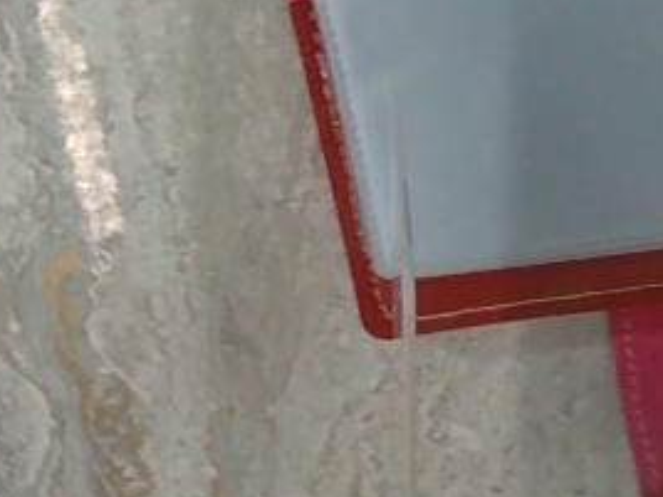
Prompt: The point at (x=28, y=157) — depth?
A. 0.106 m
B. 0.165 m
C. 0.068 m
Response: B

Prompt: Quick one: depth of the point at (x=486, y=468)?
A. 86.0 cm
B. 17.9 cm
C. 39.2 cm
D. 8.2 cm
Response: B

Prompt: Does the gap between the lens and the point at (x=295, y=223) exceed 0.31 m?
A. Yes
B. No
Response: B

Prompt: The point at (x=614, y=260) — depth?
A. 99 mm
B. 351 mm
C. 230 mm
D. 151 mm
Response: D

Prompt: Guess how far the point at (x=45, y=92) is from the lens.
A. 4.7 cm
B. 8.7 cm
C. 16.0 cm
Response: C

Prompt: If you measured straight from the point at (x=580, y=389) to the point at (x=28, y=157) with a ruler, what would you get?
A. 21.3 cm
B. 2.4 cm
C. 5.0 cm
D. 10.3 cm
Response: D

